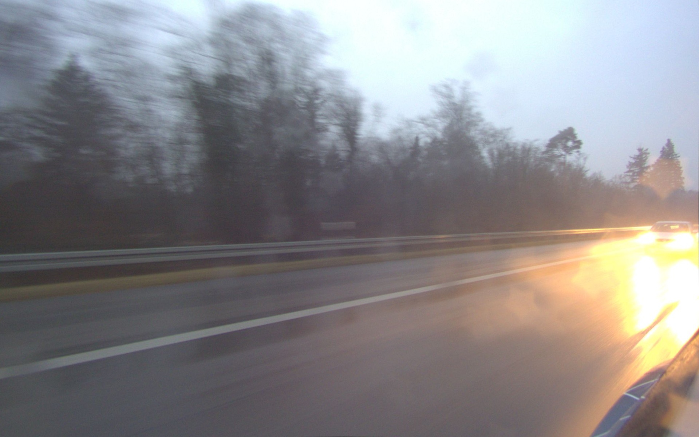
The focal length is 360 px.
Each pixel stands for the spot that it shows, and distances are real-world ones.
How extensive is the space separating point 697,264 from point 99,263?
1705 centimetres

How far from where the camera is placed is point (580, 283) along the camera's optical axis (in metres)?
7.88

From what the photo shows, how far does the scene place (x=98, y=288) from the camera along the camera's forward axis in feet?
24.1

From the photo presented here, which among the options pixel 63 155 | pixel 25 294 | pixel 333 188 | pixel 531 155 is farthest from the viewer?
pixel 531 155

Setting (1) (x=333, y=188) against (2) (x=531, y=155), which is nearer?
(1) (x=333, y=188)

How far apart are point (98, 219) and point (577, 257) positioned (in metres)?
18.6

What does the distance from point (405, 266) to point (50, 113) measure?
13.6 m

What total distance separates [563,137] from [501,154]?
59.9 feet

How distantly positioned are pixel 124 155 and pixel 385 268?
1077 cm

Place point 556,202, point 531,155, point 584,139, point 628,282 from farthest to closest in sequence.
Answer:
point 584,139 → point 531,155 → point 556,202 → point 628,282

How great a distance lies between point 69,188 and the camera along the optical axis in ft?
44.5

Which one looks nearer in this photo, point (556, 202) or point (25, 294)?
point (25, 294)

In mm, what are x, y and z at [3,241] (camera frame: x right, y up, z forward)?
(-11971, -922, 12685)

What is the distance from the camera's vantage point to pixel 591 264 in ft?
37.6

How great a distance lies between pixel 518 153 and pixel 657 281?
52466 millimetres

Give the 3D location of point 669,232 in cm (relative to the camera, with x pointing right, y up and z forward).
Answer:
(1409, -75, 1567)

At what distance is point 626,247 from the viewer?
60.0 feet

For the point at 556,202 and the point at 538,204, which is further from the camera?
the point at 556,202

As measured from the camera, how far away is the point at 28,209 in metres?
12.2

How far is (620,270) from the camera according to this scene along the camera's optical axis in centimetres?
1051

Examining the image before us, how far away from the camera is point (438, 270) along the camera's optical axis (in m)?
10.1

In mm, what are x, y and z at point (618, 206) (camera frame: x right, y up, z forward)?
(52692, 1465, 69571)

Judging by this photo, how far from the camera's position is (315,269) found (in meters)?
10.5
